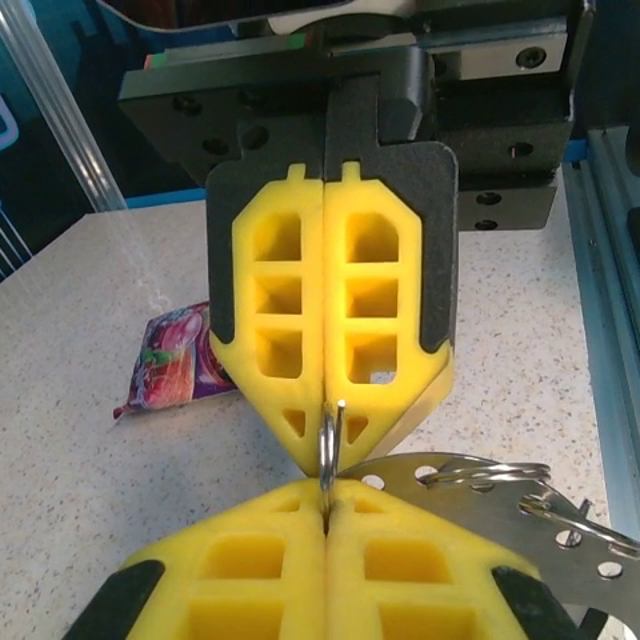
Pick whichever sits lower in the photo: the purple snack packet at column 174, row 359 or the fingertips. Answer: The fingertips
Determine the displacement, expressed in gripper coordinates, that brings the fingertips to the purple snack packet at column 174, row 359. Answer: 11.9 cm left / 13.6 cm down / 27.3 cm forward
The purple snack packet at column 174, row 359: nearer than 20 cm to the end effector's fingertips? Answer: No
